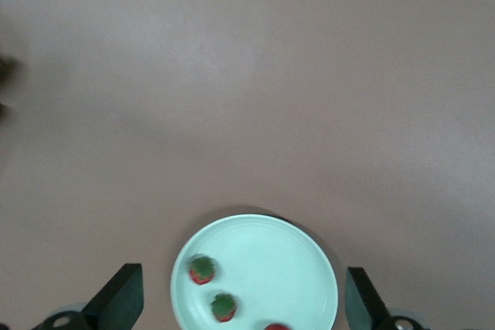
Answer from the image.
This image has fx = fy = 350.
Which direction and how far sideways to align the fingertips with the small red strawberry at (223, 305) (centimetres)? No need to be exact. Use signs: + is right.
-4
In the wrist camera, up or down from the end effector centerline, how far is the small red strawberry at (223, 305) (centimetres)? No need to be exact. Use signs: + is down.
14
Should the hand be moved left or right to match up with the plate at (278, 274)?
right
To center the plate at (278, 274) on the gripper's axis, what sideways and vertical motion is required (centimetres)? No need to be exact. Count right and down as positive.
2, 11
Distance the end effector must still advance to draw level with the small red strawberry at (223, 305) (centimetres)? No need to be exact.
24
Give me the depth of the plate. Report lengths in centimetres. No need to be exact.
42
